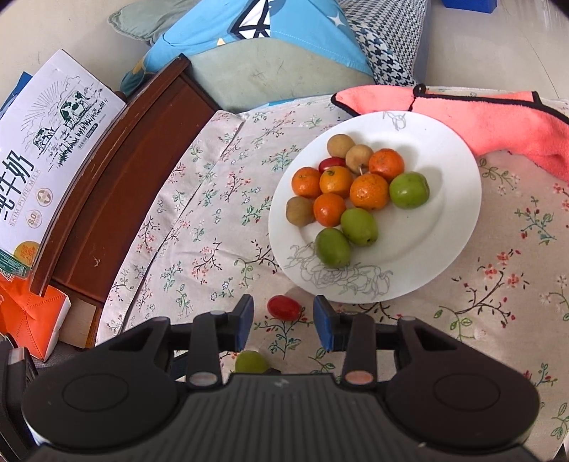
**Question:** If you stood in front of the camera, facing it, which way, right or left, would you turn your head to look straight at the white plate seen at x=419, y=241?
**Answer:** left

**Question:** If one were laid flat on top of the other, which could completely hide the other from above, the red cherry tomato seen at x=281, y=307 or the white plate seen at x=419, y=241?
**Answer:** the white plate

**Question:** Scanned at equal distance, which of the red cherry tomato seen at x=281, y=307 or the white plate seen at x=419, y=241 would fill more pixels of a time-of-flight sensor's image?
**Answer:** the white plate

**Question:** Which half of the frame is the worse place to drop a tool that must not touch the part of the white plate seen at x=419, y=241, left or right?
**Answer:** right

